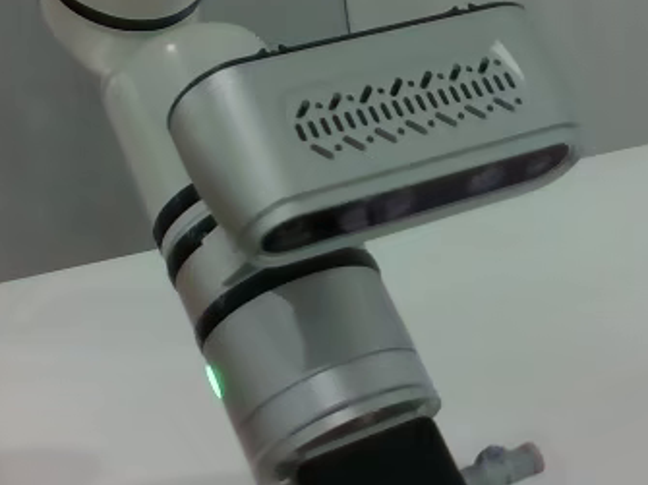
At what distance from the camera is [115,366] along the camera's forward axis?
0.643m

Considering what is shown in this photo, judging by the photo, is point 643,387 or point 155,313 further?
point 155,313

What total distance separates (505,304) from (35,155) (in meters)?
1.567

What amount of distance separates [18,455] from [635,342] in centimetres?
31.0

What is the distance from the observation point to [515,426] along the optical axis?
21.36 inches

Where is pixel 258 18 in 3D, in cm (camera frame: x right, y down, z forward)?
(-12.8, -43.5, 225.9)

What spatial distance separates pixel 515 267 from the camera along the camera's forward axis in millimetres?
693

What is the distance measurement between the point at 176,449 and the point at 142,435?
0.024 metres

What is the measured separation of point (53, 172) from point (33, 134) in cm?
7.9

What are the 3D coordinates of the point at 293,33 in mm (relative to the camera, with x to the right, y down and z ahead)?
(-61, -411, 2286)

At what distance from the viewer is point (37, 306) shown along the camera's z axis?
72.3 cm

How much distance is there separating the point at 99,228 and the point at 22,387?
1.553 meters

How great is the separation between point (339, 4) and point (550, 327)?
1.740m

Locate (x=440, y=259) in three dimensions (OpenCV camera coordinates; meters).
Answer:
(0.071, 0.011, 0.716)

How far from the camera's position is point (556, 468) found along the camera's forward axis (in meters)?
0.509

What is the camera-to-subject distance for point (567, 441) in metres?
0.527

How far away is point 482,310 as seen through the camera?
0.649m

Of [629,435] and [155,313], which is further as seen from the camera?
[155,313]

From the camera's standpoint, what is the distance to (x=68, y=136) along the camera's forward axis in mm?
2082

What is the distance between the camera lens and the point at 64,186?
2.117 meters

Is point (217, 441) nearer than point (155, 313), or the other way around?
point (217, 441)
